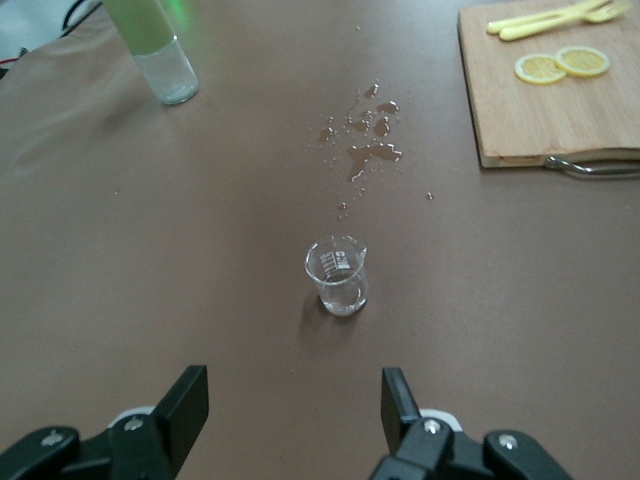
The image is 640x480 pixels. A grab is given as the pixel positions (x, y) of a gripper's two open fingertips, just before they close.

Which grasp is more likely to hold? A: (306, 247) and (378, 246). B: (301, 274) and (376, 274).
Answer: B

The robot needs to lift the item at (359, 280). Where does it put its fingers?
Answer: [[301, 276], [374, 262]]

